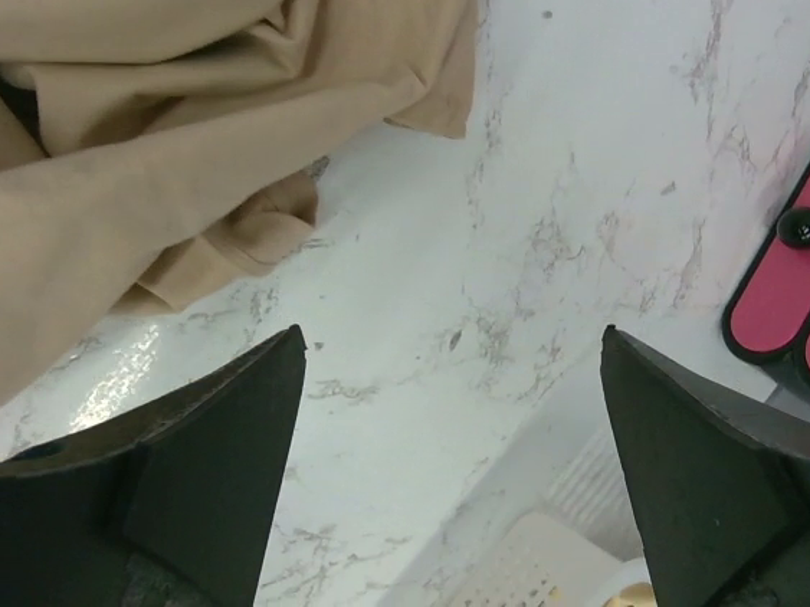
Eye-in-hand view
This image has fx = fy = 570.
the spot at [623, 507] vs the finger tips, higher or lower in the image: lower
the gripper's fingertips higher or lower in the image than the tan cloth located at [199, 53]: lower
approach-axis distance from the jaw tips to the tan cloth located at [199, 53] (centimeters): 10.5
